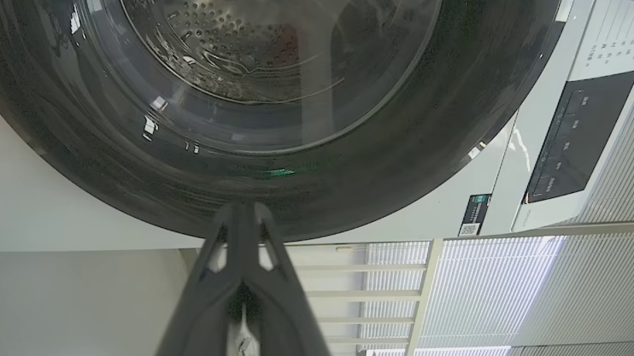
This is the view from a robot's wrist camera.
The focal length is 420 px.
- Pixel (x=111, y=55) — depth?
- Approx. 380 mm.
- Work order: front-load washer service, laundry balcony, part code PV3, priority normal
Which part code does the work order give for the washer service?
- The work order gives the part code PV3.
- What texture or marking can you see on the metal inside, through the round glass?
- The metal inside is dotted with many small holes.
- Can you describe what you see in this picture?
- Your gripper is in front of the round glass door of a white front-loading washing machine, with the view turned on its side and a pale barred frame and ribbed panels beside the machine.
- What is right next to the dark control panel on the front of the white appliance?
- A big round door with a dark rim is next to the control panel.
